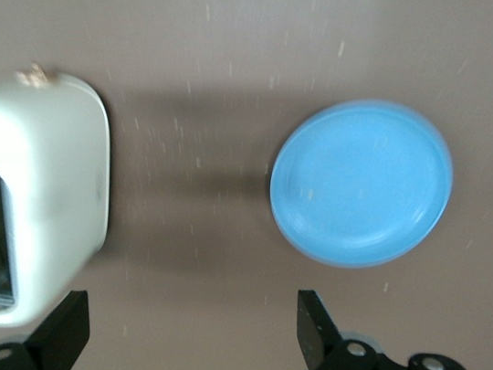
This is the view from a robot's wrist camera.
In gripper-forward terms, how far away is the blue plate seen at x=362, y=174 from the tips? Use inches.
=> The fingertips would draw even with the blue plate seen at x=362, y=174 after a forward move of 10.2 inches.
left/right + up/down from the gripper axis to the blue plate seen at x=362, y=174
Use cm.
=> The sideways and vertical offset from the gripper's axis to the blue plate seen at x=362, y=174 is 18.4 centimeters to the right and 2.8 centimeters up.
